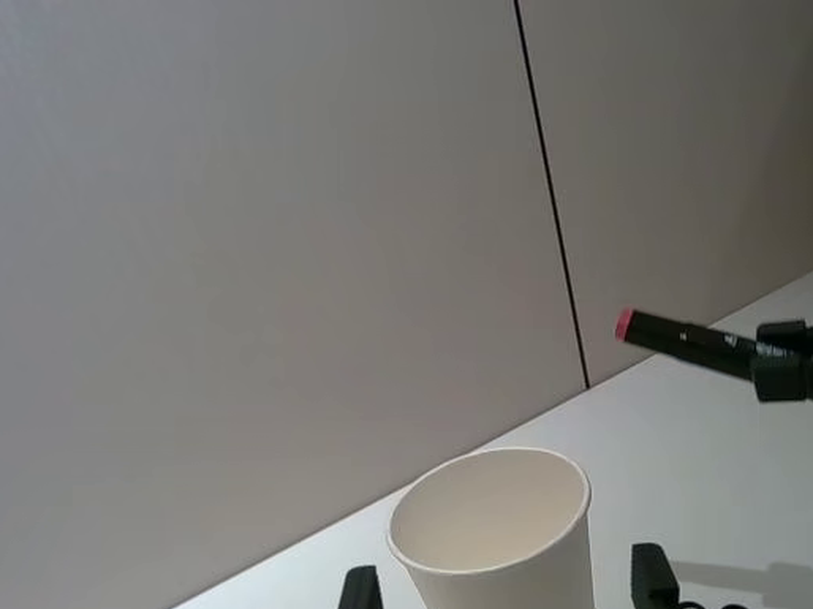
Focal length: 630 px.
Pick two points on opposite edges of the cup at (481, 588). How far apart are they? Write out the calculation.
Physical size ≈ 7.0 cm
Opposite edges: (422, 599), (590, 569)
Size in pixels = √((590 - 422)² + (599 - 569)²) = 171 px
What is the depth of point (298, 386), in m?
0.440
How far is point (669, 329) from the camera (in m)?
0.260
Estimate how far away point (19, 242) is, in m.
0.336
